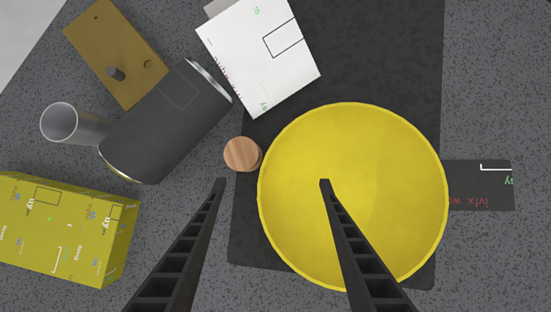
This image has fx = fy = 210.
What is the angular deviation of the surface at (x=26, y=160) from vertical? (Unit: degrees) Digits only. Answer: 90
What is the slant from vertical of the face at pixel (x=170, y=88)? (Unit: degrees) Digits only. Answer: 83
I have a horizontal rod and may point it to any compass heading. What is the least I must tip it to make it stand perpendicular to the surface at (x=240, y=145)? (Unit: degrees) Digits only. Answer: 90
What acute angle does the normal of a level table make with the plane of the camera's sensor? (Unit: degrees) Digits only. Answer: 84
